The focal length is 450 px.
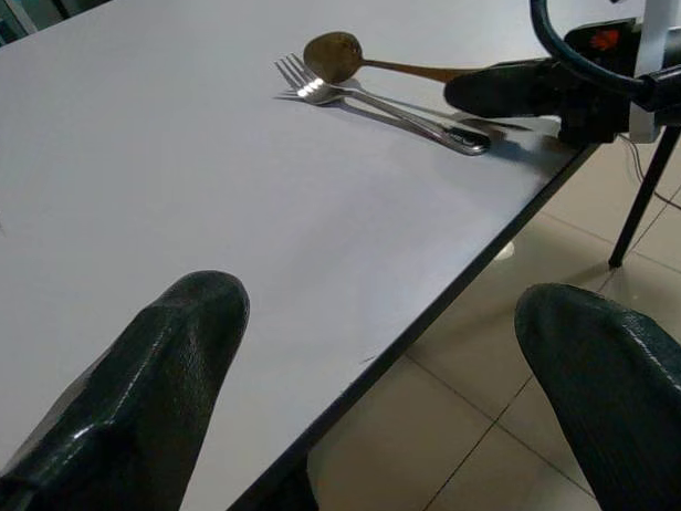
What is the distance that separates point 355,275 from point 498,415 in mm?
731

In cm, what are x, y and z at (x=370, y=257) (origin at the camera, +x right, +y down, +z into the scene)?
(1.6, 0.1, 23.3)

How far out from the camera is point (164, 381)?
2.60 inches

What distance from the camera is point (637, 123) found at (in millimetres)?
226

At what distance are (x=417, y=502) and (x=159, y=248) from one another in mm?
718

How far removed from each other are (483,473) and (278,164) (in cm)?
72.5

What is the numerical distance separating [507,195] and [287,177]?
0.134 m

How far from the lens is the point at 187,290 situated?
0.280ft

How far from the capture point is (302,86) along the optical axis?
0.361m

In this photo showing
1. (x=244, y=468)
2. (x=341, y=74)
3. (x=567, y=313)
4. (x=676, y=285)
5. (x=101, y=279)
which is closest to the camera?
(x=567, y=313)

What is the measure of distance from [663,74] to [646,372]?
0.193 meters

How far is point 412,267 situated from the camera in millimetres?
225

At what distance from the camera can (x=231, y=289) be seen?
0.096m

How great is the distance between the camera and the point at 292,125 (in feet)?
1.078

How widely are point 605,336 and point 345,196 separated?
203mm

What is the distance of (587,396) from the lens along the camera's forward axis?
77mm

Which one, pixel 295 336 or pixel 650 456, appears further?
pixel 295 336

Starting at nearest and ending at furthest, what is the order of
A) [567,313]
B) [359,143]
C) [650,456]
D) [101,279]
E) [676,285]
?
1. [650,456]
2. [567,313]
3. [101,279]
4. [359,143]
5. [676,285]

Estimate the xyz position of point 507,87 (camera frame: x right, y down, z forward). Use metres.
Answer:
(0.101, -0.101, 0.269)

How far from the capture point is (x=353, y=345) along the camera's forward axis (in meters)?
0.201

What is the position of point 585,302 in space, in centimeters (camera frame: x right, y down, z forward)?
(4.5, 0.9, 8.2)

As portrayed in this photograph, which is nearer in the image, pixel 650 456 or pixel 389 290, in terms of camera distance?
pixel 650 456

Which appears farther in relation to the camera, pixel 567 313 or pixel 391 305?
pixel 391 305
